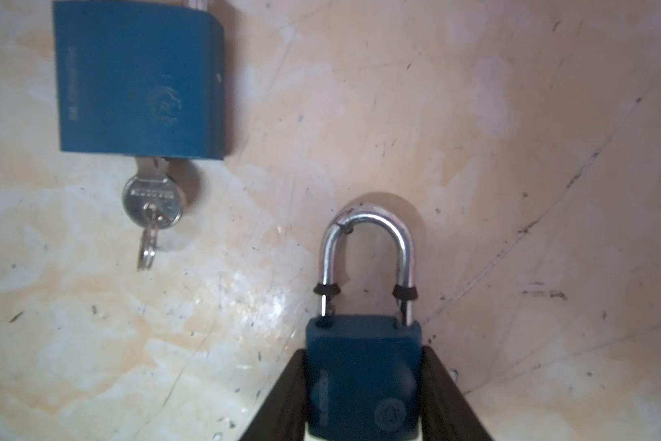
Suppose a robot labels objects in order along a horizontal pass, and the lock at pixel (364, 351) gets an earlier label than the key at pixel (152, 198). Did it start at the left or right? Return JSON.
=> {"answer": "right"}
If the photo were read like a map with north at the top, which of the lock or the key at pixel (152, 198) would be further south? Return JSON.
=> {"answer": "the lock"}
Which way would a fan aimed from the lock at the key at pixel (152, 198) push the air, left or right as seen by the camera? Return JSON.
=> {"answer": "left"}
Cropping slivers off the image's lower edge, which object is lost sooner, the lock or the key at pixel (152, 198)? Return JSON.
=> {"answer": "the lock"}
